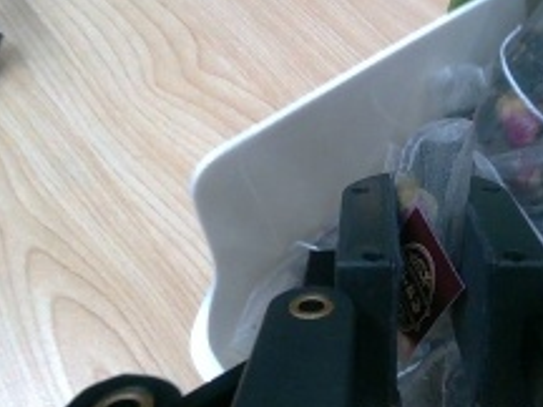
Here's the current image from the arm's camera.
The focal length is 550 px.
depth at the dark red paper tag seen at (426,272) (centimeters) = 9.1
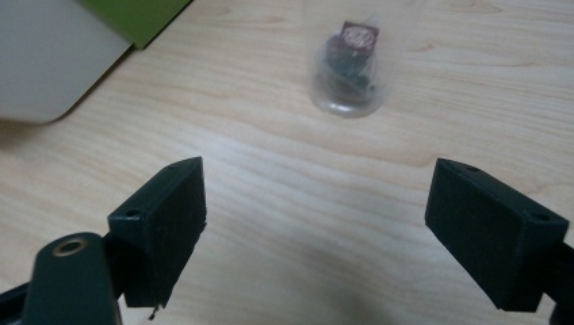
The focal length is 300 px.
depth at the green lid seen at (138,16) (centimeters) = 21.4
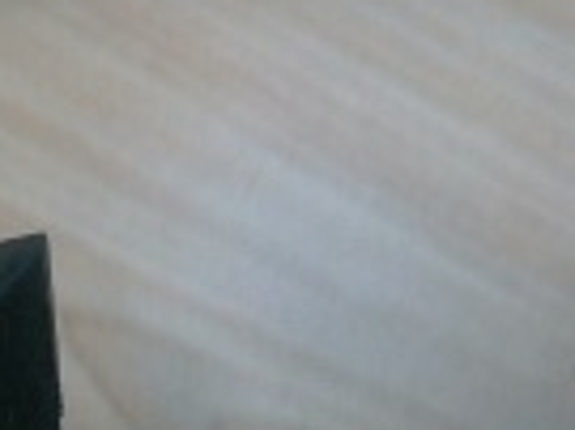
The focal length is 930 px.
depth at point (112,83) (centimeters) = 17.6
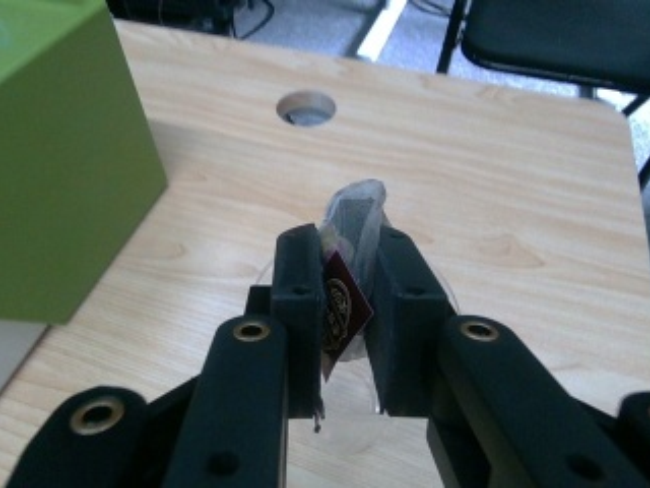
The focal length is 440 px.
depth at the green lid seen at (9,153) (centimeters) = 17.8
